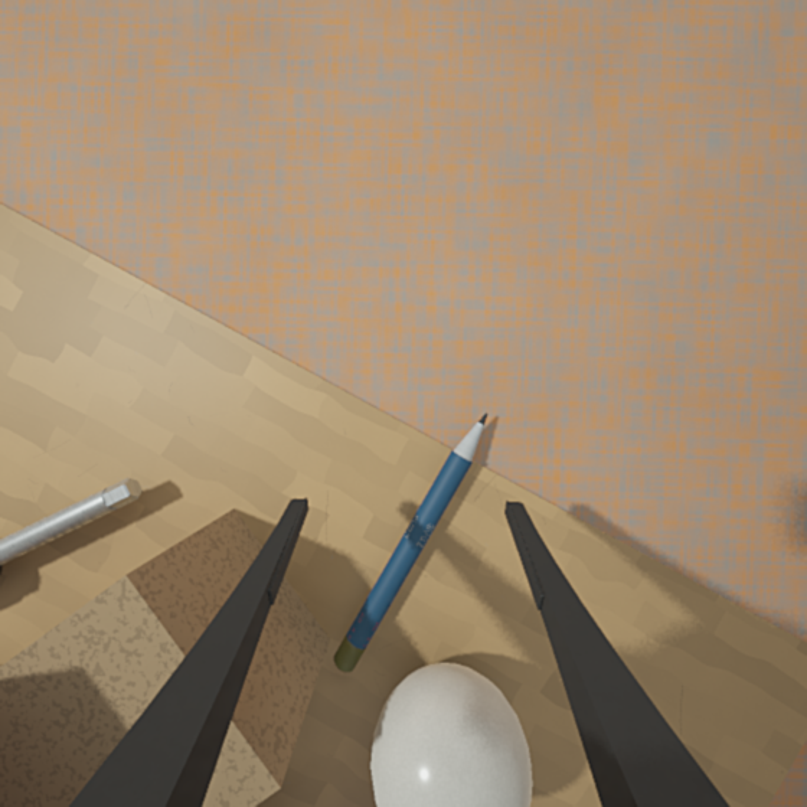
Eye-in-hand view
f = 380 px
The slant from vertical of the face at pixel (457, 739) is 40°.
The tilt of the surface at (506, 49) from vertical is 90°.
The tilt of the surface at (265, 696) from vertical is 0°.
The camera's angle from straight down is 1°.
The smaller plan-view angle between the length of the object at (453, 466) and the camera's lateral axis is 60°.
